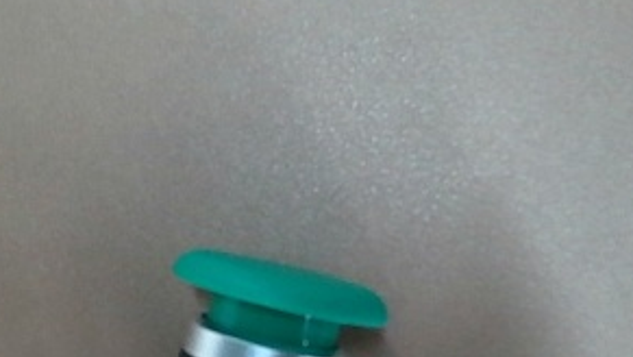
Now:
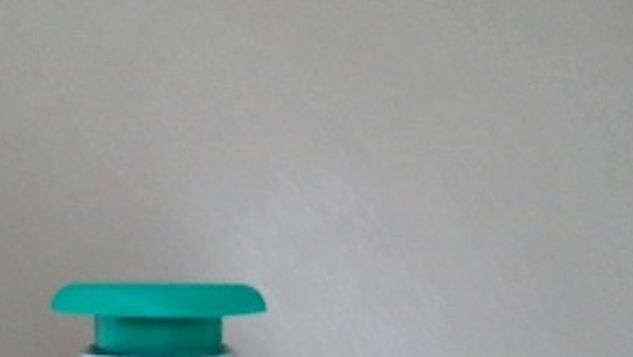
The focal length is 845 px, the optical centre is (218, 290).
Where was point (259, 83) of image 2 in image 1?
out of view
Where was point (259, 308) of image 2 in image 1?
moved
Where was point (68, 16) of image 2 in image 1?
out of view
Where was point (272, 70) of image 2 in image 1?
out of view
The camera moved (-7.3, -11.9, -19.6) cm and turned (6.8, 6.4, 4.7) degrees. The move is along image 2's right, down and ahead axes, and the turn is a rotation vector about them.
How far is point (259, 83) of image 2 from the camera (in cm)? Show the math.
Match in image 1: out of view, so can't triangulate
Estimated depth ≈ 38.2 cm
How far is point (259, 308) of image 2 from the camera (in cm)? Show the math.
Match in image 1: it moved, so can't triangulate
Estimated depth ≈ 14.7 cm
